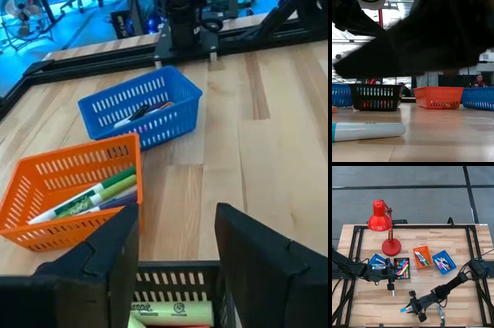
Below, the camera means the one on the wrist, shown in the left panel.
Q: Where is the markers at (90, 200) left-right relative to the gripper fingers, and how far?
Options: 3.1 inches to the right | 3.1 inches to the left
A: 3.1 inches to the left
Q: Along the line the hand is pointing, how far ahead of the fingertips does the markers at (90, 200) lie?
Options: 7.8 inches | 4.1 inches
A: 7.8 inches
